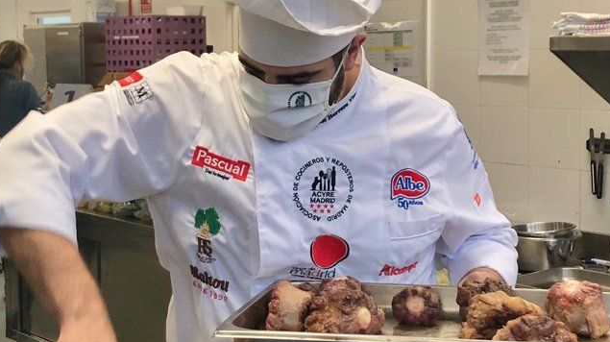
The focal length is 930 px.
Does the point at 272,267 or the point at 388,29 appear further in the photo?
the point at 388,29

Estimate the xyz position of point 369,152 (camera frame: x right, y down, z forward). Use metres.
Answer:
(0.11, -0.03, 1.58)

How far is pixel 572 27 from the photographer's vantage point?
297cm

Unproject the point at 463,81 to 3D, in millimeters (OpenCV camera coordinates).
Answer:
(634, -359, 3779)

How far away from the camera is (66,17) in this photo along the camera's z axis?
967 centimetres

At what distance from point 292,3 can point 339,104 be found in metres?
0.20

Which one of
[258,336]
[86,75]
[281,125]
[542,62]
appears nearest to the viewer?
[258,336]

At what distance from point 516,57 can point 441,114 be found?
6.55ft

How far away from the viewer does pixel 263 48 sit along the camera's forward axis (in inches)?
58.6

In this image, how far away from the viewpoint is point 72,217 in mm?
1312

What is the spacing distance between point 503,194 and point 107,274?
174cm

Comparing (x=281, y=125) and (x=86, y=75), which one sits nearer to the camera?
(x=281, y=125)

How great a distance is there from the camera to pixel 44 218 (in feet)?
4.15

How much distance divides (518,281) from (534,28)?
43.6 inches

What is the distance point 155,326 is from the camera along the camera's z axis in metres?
3.82

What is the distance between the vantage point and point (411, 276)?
165 centimetres

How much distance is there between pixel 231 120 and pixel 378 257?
34 cm

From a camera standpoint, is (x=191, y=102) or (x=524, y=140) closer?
(x=191, y=102)

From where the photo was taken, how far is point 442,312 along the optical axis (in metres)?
1.56

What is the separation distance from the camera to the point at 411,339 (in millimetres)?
1273

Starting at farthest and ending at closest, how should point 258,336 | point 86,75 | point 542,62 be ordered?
1. point 86,75
2. point 542,62
3. point 258,336

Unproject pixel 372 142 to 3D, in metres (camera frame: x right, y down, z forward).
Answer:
(0.11, -0.05, 1.58)

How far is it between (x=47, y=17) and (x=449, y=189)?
8.96 m
